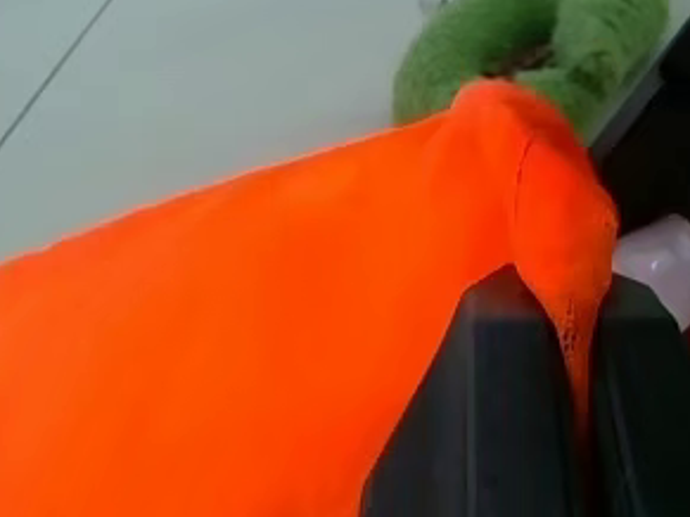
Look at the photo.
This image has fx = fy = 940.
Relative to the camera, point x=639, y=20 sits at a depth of 19.9 cm.
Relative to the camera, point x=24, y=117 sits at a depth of 33.0 cm.
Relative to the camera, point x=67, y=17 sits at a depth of 36.9 cm.
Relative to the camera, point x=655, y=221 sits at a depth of 13.2 cm.
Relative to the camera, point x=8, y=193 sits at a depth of 30.1 cm.
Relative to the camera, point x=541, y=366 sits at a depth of 7.0 cm.
